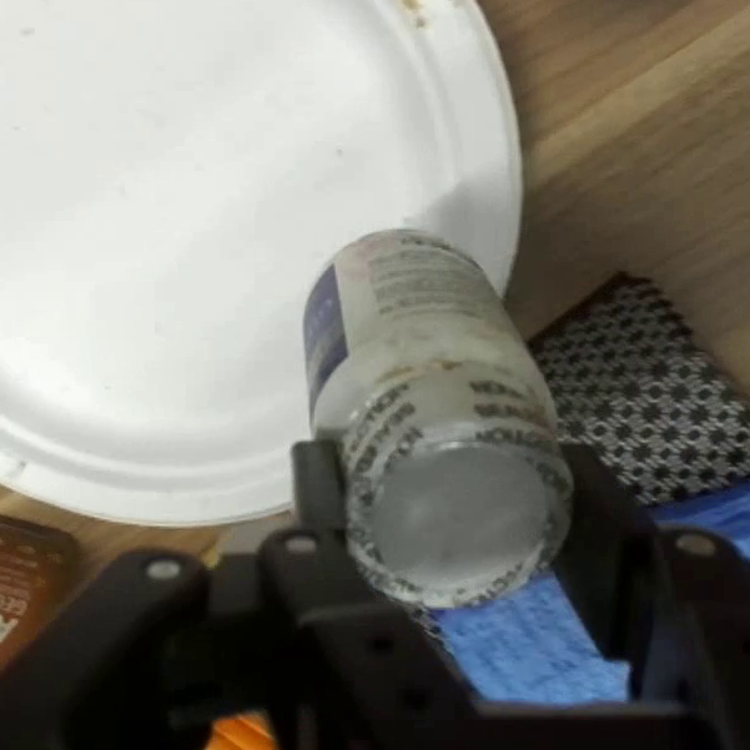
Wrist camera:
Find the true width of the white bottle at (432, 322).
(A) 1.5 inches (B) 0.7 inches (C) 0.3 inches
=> A
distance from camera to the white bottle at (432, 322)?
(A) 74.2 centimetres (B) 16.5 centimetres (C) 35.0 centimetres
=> B
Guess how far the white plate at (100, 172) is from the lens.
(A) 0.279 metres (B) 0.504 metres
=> A
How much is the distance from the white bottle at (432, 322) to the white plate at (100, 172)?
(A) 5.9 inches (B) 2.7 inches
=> A
